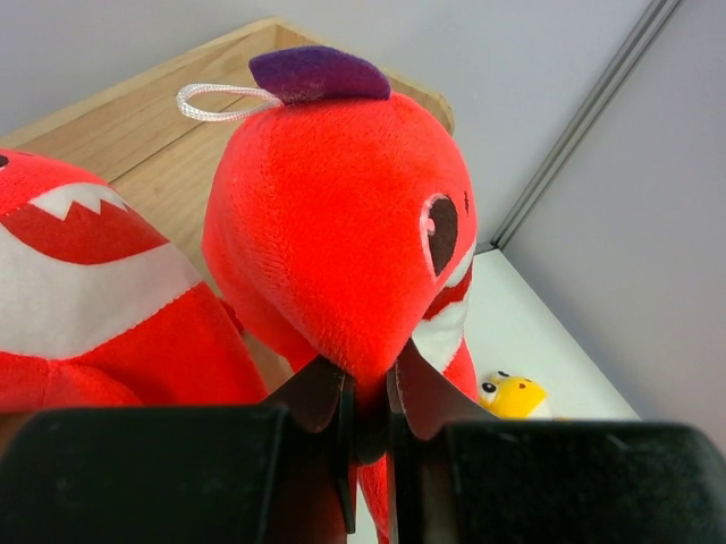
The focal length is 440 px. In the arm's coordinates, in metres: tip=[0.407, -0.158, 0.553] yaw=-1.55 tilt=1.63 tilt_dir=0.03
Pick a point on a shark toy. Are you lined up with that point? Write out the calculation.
Shark toy: pixel (339, 227)
Where the gripper would land if lowered vertically: (371, 329)
Offset right in the image: about -0.020 m
Offset up in the image: about -0.006 m (measured parallel to the ground, though from here the point appears above the landing spot)
Image right, in the arm's axes = (cos(yaw), sin(yaw)) = (cos(-1.55), sin(-1.55)) = (0.021, -1.000)
Image up, in the arm's axes = (-sin(yaw), cos(yaw)) = (1.000, 0.021)
Move = offset right * image right + offset up * image up = -0.020 * (0.021, -1.000) + (-0.006) * (1.000, 0.021) = (-0.006, 0.020) m
Target = tip + move = (0.407, -0.158) + (-0.006, 0.020) = (0.401, -0.138) m
Length of the move = sqrt((-0.006)^2 + 0.020^2) = 0.021 m
Lined up (within 0.02 m)? 0.021 >= 0.02, so no
